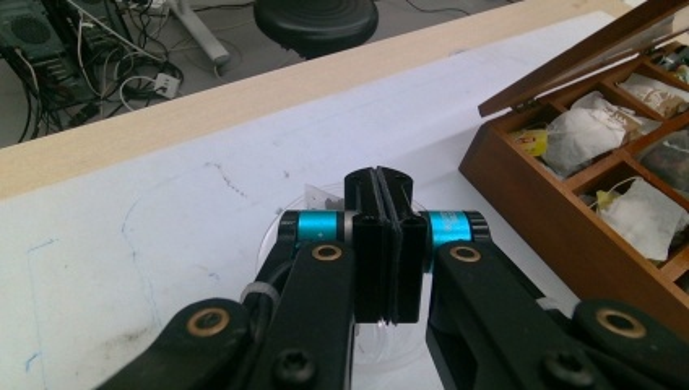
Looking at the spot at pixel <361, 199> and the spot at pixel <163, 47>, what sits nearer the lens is the spot at pixel <361, 199>.
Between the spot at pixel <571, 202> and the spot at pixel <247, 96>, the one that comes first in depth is the spot at pixel <571, 202>.
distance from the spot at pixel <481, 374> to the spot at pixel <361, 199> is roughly 5 centimeters
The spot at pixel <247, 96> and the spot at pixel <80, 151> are 14 centimeters apart.
